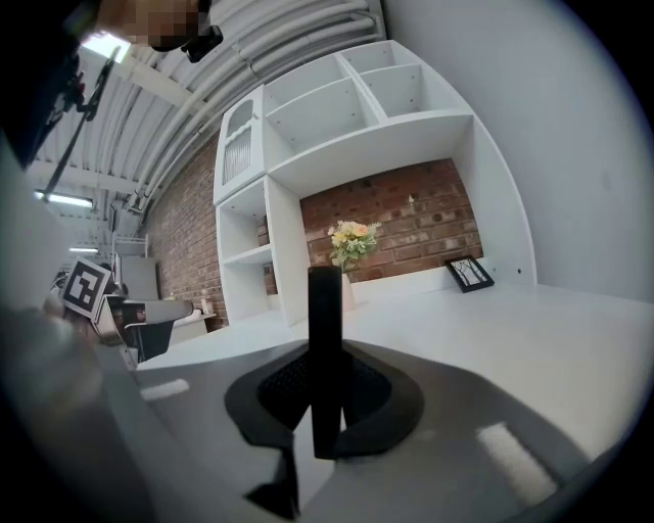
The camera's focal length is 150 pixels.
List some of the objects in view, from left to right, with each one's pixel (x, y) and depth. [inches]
1. white vase: [347, 297], 19.1 in
2. yellow flower bouquet: [352, 241], 17.8 in

